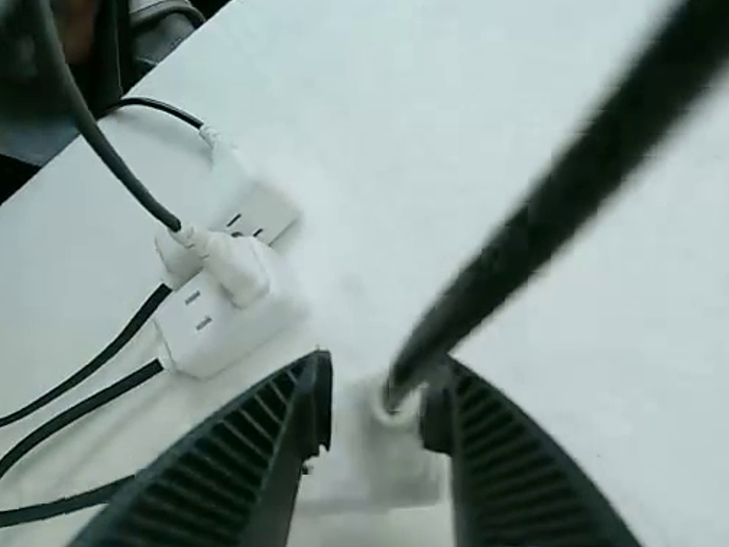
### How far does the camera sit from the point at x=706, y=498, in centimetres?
16.1 cm.

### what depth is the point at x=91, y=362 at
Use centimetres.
I'd say 26.4 cm.

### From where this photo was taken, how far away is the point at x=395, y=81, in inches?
9.9 in, roughly.

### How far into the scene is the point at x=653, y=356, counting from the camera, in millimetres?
I'd say 178 mm.

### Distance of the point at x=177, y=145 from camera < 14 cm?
nope

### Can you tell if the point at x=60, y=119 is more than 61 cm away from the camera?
nope

